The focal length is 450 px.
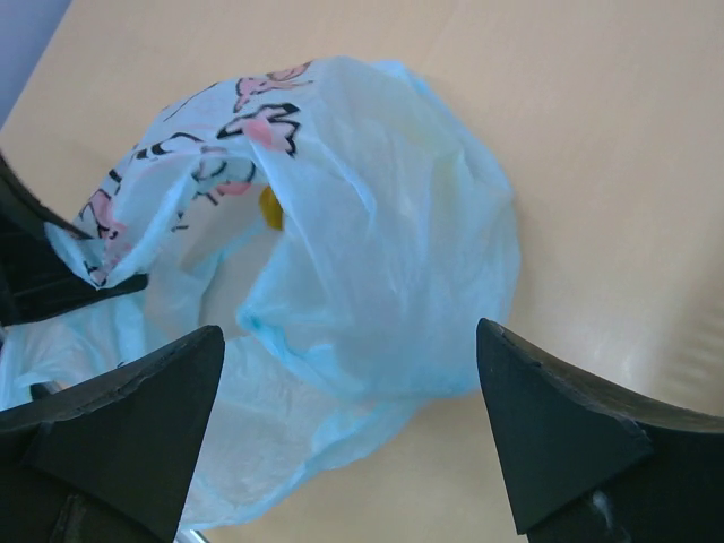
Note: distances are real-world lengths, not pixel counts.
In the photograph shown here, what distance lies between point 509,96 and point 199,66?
32.2cm

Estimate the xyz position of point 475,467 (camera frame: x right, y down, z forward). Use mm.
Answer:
(80, 131, 302)

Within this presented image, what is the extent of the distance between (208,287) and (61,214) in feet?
0.745

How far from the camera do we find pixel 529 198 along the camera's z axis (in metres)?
0.329

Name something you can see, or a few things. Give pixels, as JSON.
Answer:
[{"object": "yellow fruit", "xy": [269, 208]}]

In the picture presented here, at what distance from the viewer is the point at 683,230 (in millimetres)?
290

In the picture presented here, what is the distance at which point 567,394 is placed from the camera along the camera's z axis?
85 mm

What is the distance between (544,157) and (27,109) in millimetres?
608

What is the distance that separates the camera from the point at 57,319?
0.988 ft

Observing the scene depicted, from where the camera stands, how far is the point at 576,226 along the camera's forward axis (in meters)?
0.313

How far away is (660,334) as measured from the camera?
281 millimetres

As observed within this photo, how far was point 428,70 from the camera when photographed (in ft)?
1.250

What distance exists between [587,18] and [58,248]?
0.408 metres

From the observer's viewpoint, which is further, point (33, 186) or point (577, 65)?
point (33, 186)

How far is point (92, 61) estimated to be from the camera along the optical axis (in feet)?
1.781

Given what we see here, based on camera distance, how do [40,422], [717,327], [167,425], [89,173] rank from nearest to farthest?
[40,422] → [167,425] → [717,327] → [89,173]

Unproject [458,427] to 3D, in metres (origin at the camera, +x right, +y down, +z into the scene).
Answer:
(0.070, 0.106, 0.311)

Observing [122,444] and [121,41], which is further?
[121,41]
